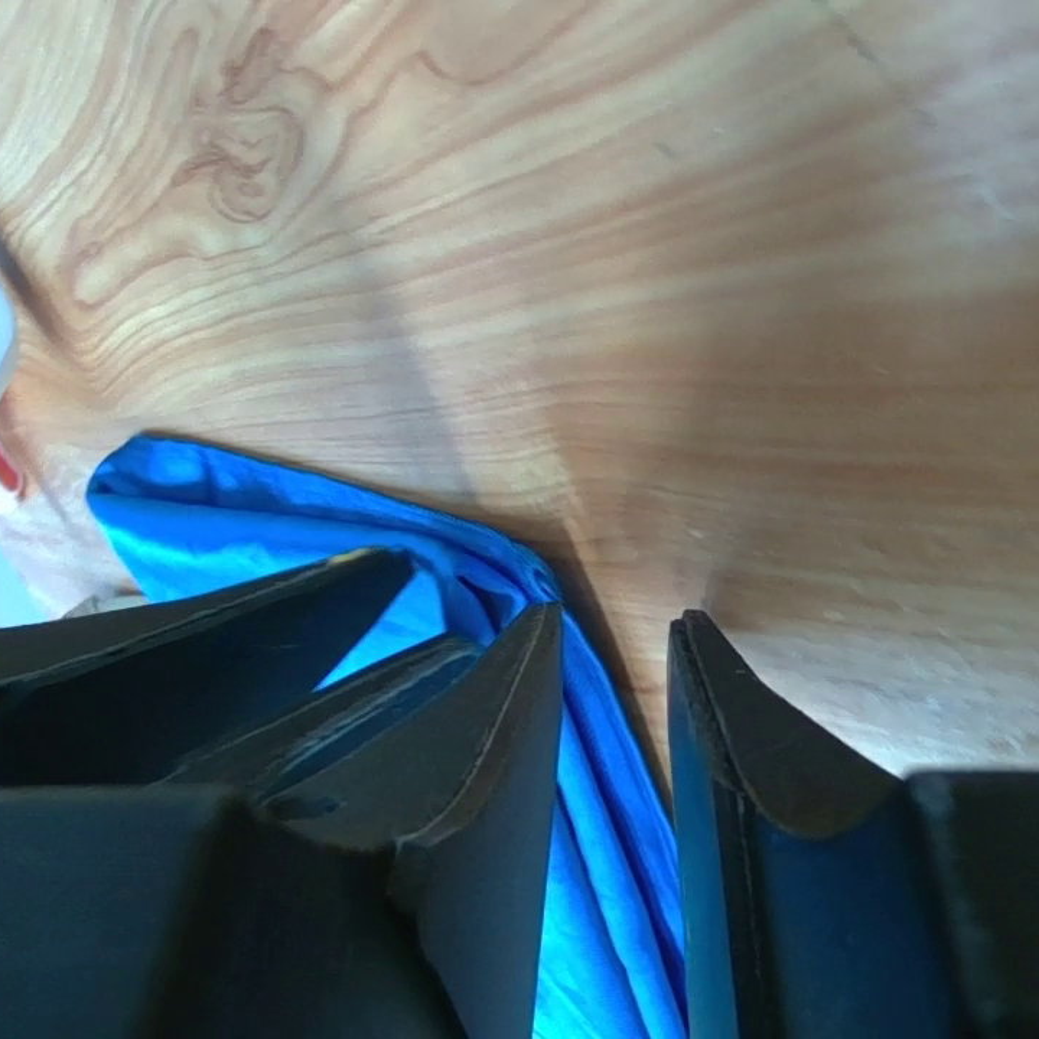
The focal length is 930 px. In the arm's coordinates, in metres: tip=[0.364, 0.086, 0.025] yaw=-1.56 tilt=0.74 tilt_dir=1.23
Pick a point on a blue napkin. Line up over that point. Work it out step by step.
Blue napkin: pixel (218, 517)
Where the gripper would land: (657, 585)
Error right in the image ≈ -0.142 m
Error up in the image ≈ -0.047 m, after correcting for the viewing angle (in raw pixels, the point is above the landing spot)
Image right, in the arm's axes = (cos(yaw), sin(yaw)) = (cos(-1.56), sin(-1.56)) = (0.011, -1.000)
Image up, in the arm's axes = (-sin(yaw), cos(yaw)) = (1.000, 0.011)
Move = error right × image right + error up × image up = -0.142 × (0.011, -1.000) + (-0.047) × (1.000, 0.011) = (-0.049, 0.141) m
New position = tip + move = (0.364, 0.086) + (-0.049, 0.141) = (0.315, 0.227) m
Length of the move = √((-0.049)² + 0.141²) = 0.149 m
Lined up to begin with (within 0.02 m)? 0.149 ≥ 0.02, so no
